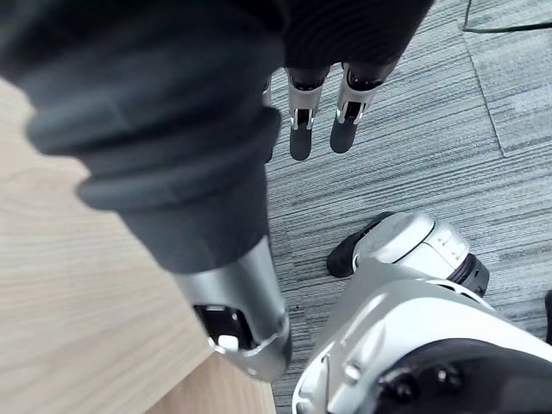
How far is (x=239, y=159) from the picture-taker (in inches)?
2.03

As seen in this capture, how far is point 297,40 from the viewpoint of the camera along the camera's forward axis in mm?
63

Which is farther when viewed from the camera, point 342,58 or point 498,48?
point 498,48

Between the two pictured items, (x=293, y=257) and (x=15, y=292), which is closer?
(x=15, y=292)

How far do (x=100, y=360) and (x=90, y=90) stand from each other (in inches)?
11.00

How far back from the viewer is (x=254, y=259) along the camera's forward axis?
64mm

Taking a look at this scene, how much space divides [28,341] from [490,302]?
70.5 centimetres

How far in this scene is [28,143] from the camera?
0.796 ft

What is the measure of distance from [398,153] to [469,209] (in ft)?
0.594

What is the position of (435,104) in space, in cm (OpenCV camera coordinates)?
(36.1, -24.2, 56.0)

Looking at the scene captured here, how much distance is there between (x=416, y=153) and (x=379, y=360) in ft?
1.811

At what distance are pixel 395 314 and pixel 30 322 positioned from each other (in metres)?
0.267

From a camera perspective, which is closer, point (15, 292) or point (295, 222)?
point (15, 292)

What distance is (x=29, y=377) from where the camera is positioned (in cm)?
19.5

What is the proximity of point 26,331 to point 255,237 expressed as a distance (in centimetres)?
24.8

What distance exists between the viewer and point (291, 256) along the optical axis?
2.072ft

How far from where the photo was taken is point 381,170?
0.584 metres

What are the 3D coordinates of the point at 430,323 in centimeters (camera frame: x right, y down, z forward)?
(8.0, 5.2, 12.8)

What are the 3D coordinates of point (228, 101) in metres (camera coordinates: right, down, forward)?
(-0.007, -0.021, 0.047)

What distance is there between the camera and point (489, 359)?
3.82 inches

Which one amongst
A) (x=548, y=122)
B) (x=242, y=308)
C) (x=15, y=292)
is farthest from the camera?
(x=548, y=122)

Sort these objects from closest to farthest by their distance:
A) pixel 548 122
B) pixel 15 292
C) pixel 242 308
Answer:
pixel 242 308 < pixel 15 292 < pixel 548 122

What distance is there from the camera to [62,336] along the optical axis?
222 mm
